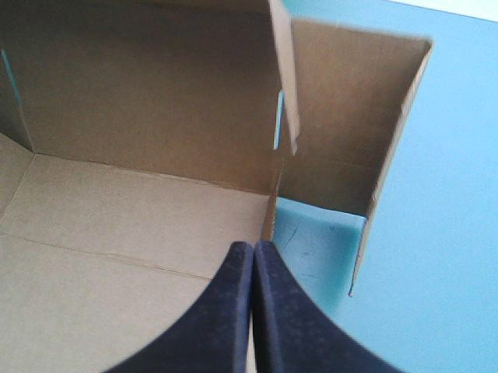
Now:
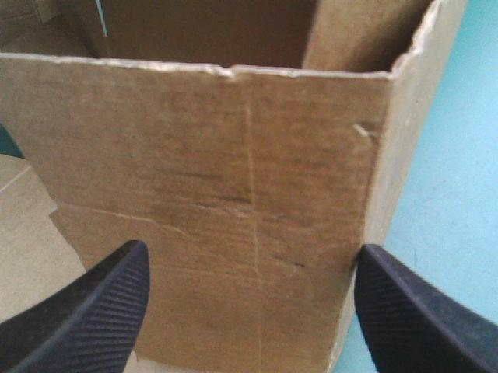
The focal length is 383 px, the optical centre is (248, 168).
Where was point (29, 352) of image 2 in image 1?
on the gripper
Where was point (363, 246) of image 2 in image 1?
on the gripper
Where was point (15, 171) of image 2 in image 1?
out of view
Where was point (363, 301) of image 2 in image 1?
on the gripper
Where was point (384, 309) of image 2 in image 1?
on the gripper
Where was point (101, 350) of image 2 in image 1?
on the gripper
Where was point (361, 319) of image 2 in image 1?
on the gripper
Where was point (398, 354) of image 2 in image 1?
on the gripper
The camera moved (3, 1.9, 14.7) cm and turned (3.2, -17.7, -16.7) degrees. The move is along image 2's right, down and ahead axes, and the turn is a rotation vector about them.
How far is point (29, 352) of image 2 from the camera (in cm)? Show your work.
Match in image 1: it moves with the camera, so can't triangulate
Estimated depth ≈ 6.3 cm
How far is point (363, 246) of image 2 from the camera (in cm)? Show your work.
Match in image 1: it moves with the camera, so can't triangulate
Estimated depth ≈ 11.6 cm
